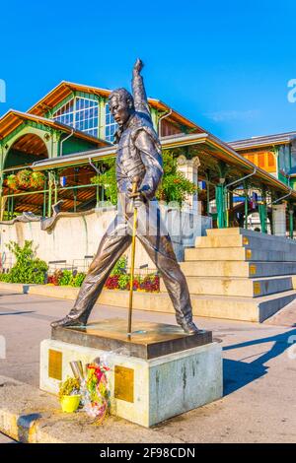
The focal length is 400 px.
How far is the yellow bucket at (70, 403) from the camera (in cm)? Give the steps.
Edges: (59, 402), (80, 402)
Physical size ≈ 16.1 cm
Apparent size = 80 - 59 = 21 px
Distance = focal length * physical size / apparent size = 400 * 16.1 / 21 = 306.7 cm
